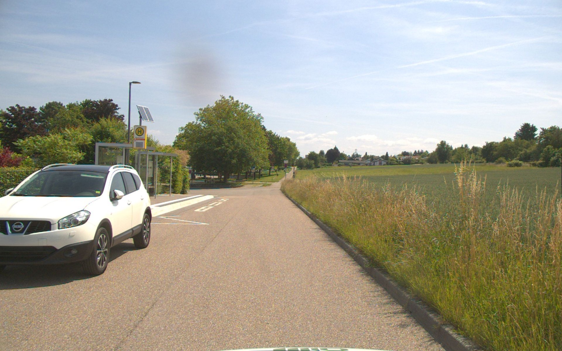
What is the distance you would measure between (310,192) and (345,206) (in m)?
10.5

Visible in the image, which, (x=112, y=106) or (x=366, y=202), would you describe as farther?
(x=112, y=106)

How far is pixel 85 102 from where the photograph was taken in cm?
7965

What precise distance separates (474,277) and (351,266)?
3.55 metres

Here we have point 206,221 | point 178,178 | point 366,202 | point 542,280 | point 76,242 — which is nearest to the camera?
point 542,280

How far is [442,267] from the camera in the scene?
5.57 m

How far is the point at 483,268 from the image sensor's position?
189 inches

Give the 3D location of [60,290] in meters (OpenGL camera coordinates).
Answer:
(-2.94, -1.47, -6.18)

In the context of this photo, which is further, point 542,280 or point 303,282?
point 303,282

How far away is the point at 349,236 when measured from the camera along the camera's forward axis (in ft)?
33.4

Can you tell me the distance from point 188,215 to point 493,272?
51.0ft

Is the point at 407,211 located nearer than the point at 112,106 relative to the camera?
Yes

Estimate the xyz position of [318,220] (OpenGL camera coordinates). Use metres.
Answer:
(1.11, -1.53, -15.71)

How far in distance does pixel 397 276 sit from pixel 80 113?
259 ft

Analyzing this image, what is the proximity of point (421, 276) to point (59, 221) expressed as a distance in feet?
15.8

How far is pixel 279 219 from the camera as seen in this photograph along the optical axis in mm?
17183

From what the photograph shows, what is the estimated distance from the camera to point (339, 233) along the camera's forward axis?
450 inches

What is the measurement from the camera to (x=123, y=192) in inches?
346

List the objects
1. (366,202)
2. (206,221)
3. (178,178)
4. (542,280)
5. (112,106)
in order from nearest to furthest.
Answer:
1. (542,280)
2. (366,202)
3. (206,221)
4. (178,178)
5. (112,106)

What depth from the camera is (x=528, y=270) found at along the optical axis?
3.93 meters

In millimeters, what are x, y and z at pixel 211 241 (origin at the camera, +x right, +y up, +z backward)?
(-1738, -1534, -11053)

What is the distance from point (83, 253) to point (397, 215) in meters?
4.86

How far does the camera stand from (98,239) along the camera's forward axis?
6933 mm
